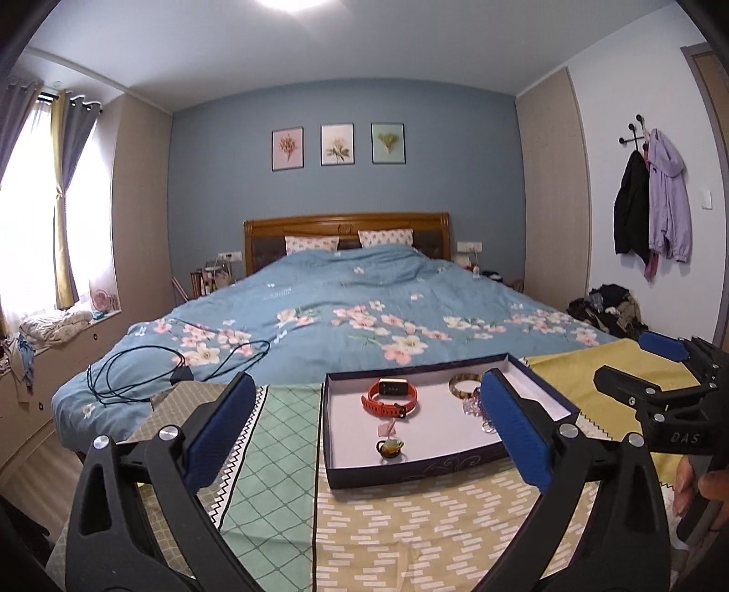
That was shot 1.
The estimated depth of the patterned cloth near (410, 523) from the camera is 17 centimetres.
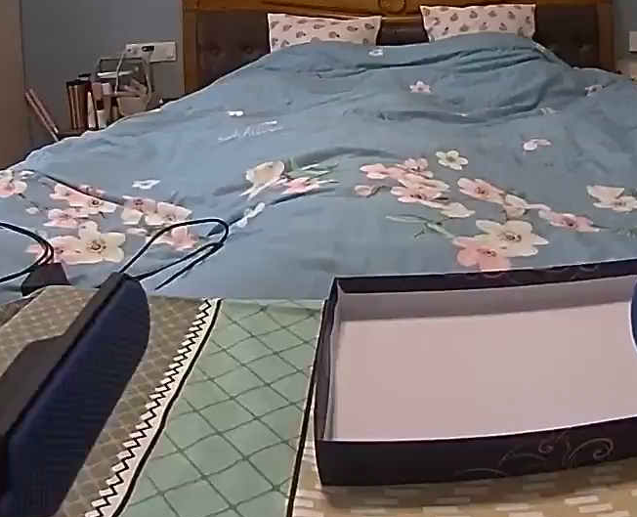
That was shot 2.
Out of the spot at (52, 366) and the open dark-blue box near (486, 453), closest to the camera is the spot at (52, 366).
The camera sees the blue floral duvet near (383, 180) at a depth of 88 centimetres.
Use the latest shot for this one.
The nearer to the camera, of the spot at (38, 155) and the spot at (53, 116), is the spot at (38, 155).
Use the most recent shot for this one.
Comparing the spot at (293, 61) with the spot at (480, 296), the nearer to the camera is the spot at (480, 296).
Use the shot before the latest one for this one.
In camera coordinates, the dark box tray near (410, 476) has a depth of 22 centimetres.
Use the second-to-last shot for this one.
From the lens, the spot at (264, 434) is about 29 centimetres away.
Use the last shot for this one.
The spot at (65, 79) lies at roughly 265 centimetres from the camera.
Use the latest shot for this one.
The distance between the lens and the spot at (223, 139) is 124 centimetres.
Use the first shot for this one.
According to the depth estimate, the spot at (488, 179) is 233 centimetres from the camera.
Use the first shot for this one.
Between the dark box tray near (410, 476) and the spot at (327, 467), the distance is 8 centimetres.
